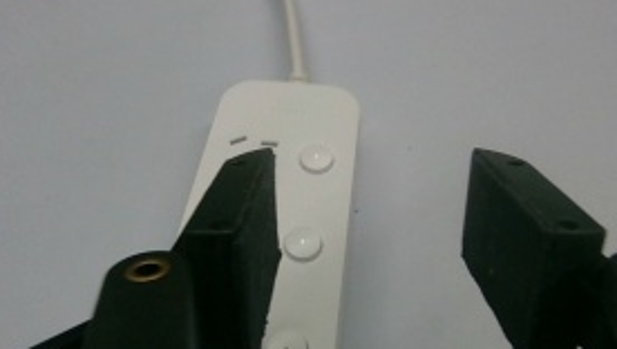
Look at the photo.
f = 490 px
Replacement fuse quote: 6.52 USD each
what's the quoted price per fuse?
The fuse is quoted at 6.52 USD each.

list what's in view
white power strip with cord, black gripper jaws, pale surface

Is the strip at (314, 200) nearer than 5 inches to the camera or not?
no

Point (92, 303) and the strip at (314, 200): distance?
4.2 inches

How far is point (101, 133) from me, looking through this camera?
10.9 inches

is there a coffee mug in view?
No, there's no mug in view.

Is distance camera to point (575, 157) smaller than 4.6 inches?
no

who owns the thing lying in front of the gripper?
Can't tell who owns it from the photo.

